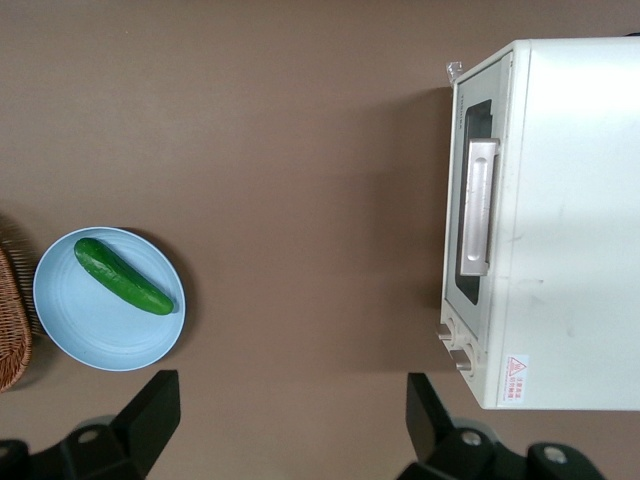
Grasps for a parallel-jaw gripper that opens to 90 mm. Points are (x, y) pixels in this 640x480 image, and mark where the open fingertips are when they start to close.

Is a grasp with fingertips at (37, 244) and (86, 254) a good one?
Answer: No

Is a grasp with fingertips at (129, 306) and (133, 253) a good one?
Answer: Yes

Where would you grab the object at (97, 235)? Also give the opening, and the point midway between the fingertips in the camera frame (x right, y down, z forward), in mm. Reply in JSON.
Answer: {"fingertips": [[31, 269], [80, 276]], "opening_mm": 75, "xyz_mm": [-408, 49, 580]}

